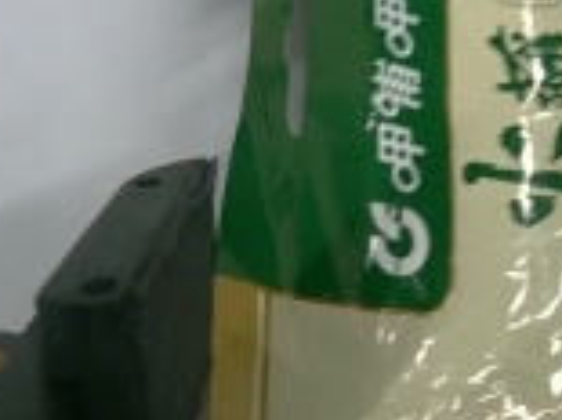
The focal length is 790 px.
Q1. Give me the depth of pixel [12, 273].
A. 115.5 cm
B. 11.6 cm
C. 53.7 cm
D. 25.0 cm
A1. B. 11.6 cm

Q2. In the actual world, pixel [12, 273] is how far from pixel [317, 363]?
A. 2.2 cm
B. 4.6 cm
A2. B. 4.6 cm

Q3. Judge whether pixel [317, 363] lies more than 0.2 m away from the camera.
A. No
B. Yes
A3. A. No

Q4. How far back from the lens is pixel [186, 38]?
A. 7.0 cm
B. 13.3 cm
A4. B. 13.3 cm

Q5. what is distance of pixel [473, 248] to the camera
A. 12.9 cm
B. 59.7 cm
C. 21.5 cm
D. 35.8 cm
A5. A. 12.9 cm

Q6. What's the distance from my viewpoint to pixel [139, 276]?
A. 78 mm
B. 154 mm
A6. A. 78 mm

